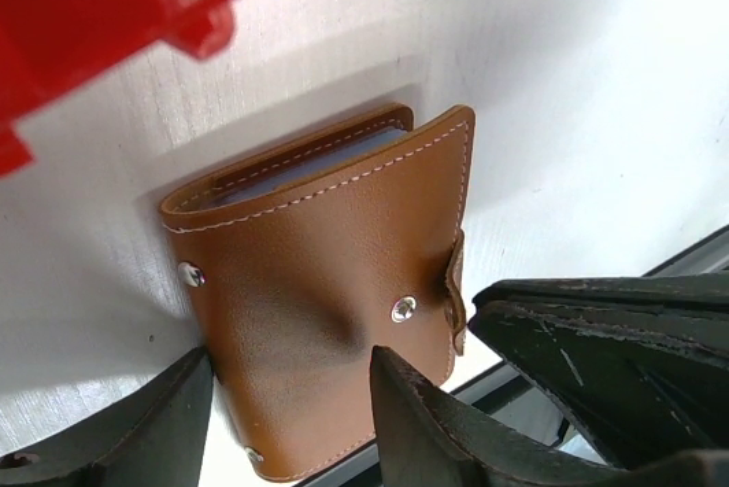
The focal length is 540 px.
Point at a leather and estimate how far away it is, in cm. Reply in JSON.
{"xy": [307, 262], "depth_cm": 12.7}
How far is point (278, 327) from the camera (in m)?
0.135
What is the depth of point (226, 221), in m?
0.112
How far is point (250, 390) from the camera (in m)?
0.146
